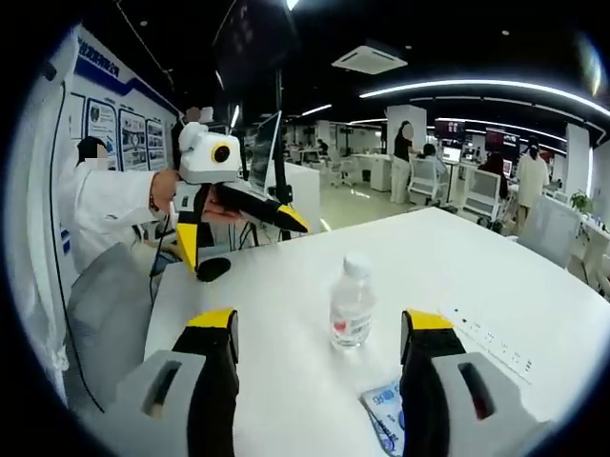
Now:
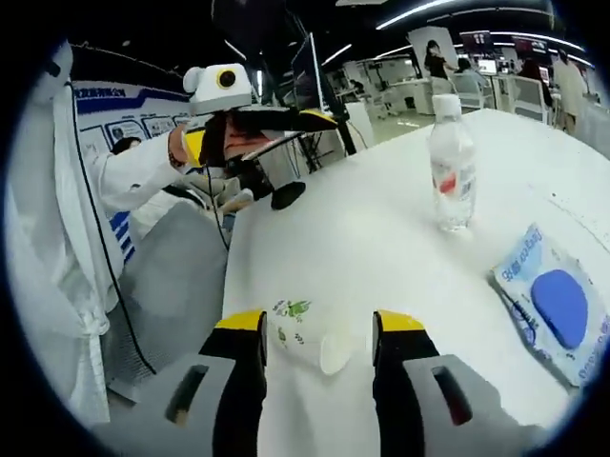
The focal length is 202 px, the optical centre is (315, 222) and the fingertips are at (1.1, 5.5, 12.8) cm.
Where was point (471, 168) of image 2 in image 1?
[365, 317]
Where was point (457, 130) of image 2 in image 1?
[359, 286]
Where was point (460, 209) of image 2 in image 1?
[351, 338]
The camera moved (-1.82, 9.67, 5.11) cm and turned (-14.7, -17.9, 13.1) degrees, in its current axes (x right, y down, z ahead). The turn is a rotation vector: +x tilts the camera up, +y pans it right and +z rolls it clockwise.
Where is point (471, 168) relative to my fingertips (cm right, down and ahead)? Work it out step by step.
In image 1: (365, 317)
Lens distortion: too large to triangulate
Depth by eye: about 16.3 cm
Right of the camera: about 16.7 cm
Down from the camera: about -5.8 cm
From the fingertips = (right, down, depth) - fingertips = (16.7, -5.8, 16.3) - (1.1, 5.5, 12.8) = (15.6, -11.3, 3.5) cm
Would closing now pinch that exact spot? no
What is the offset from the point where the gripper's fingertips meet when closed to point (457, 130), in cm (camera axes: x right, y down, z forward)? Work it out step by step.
In image 1: (359, 286)
Lens distortion: too large to triangulate
Depth by eye: about 15.1 cm
Right of the camera: about 14.3 cm
Down from the camera: about -9.3 cm
From the fingertips = (right, down, depth) - fingertips = (14.3, -9.3, 15.1) - (1.1, 5.5, 12.8) = (13.2, -14.8, 2.3) cm
Would closing now pinch that exact spot? no
